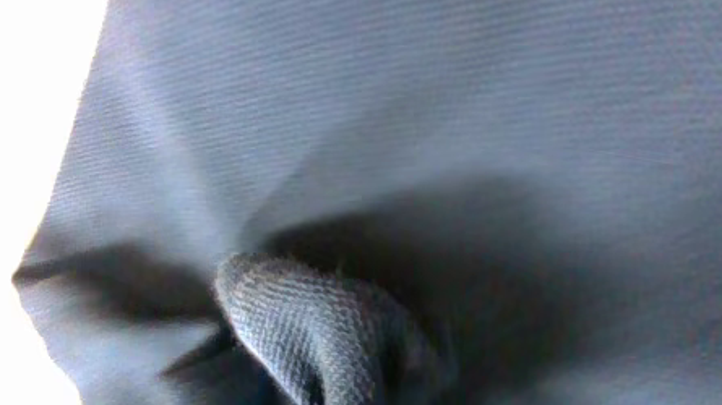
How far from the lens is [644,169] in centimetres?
7.7

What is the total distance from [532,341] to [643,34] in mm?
49

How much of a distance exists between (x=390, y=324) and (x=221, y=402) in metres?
0.05

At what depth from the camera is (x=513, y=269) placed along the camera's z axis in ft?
0.29

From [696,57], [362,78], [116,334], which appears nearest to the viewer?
[696,57]

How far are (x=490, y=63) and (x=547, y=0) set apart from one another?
0.038ft

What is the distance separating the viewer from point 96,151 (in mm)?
127

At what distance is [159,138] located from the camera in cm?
11.6

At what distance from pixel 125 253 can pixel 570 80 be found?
0.10m

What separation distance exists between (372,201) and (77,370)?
0.09m

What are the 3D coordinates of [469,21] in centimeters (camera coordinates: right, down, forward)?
(1.7, -2.8, 8.3)

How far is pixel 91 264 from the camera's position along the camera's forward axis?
0.13m

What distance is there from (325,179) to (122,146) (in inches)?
2.11

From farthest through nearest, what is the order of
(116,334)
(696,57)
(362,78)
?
(116,334), (362,78), (696,57)

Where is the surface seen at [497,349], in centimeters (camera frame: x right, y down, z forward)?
(2.4, 2.6, 9.0)

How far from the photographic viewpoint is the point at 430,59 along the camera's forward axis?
3.43 inches

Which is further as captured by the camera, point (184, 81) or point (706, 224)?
point (184, 81)

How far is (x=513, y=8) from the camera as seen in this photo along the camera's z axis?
80mm

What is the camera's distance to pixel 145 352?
0.384ft

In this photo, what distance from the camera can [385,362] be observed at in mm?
87

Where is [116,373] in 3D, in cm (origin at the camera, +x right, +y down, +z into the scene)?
(-5.9, 4.1, 12.3)

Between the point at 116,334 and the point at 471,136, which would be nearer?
the point at 471,136

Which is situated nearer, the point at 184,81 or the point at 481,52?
the point at 481,52
